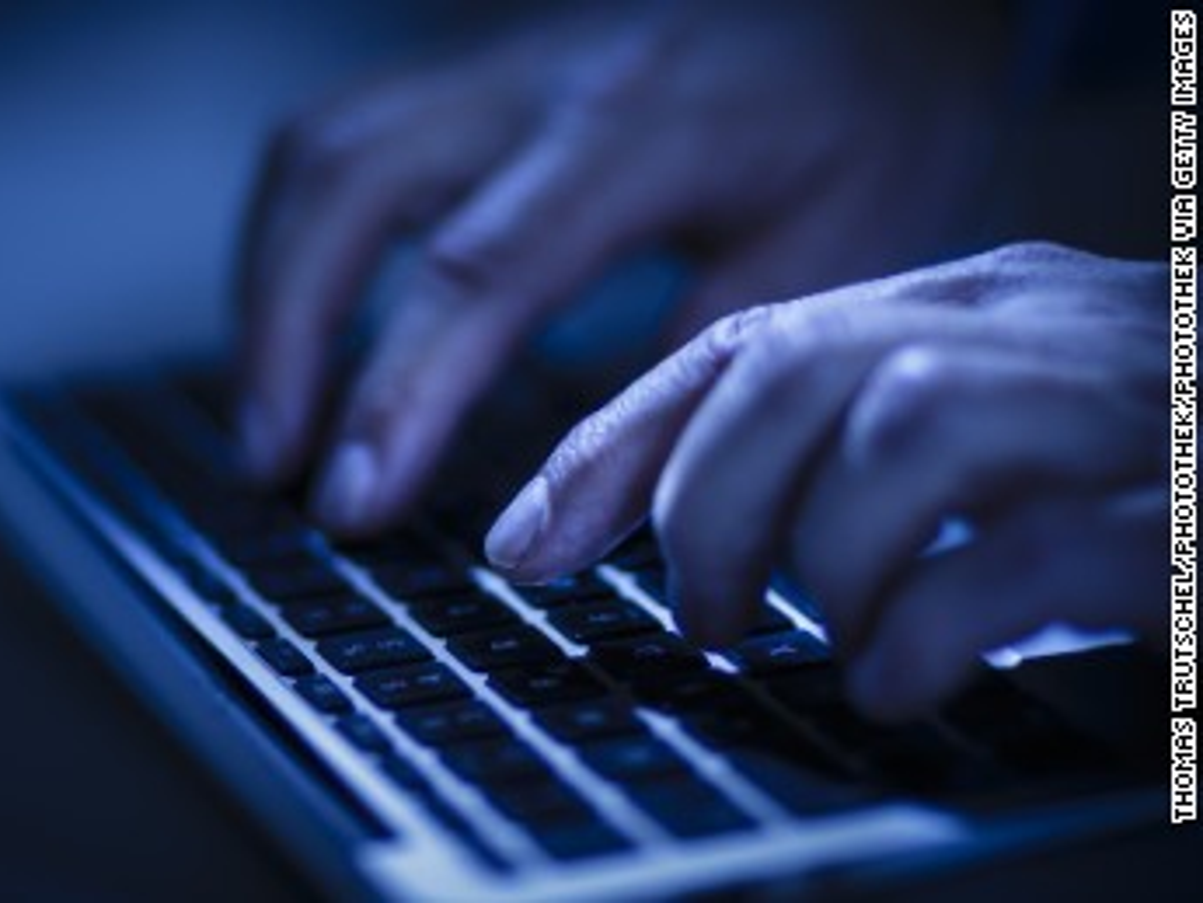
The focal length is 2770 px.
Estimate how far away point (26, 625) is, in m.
0.548
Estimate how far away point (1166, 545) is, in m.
0.464
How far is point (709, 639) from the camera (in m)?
0.497
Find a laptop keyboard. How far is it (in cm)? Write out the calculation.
Position in the image: (528, 664)
Endpoints: (26, 413), (1082, 779)
Size in the image = sqrt((1082 - 26)^2 + (779 - 413)^2) = 1118 px
Actual size: about 20.0 cm
Distance from the camera = focal length * actual size / size in the image = 2770 * 20.0 / 1118 = 49.6 cm
